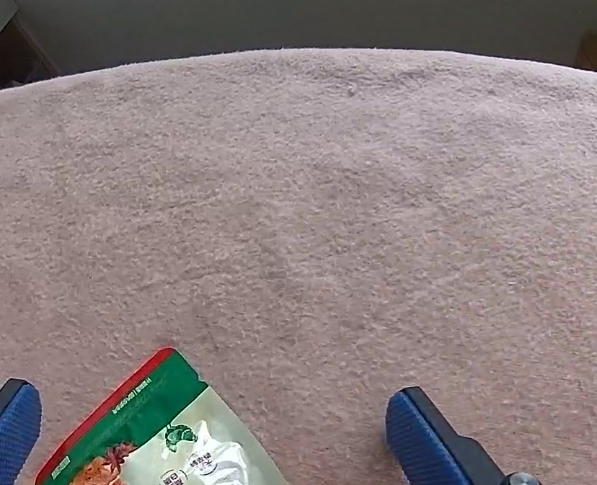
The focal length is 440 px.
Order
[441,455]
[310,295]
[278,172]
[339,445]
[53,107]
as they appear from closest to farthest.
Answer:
[441,455] → [339,445] → [310,295] → [278,172] → [53,107]

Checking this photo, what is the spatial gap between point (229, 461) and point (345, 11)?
635mm

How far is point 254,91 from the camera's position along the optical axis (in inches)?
7.48

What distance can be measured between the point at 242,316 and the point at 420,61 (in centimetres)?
13.4

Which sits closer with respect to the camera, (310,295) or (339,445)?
(339,445)

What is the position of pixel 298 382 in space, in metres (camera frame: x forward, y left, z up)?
(0.127, -0.001, -0.041)

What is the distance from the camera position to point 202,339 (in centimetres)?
13.8

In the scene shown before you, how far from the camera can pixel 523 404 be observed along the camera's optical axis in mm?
113

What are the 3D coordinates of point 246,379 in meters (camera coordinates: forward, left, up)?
(0.130, 0.015, -0.042)

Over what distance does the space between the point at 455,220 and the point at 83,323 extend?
0.137 metres

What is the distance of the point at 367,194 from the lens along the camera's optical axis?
0.154m

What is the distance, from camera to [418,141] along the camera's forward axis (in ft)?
0.532

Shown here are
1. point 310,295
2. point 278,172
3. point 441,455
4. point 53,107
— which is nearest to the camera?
point 441,455

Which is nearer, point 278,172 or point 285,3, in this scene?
point 278,172

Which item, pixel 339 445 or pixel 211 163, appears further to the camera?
pixel 211 163

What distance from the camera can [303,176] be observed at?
0.534 feet

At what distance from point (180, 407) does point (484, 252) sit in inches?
4.27

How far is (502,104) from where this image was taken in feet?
0.542

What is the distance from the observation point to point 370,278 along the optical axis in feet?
0.459

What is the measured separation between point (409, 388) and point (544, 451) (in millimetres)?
50

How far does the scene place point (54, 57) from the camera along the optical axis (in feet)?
2.377

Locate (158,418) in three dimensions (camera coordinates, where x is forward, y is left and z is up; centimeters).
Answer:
(12.5, 4.2, -5.5)

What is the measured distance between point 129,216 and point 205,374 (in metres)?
0.074
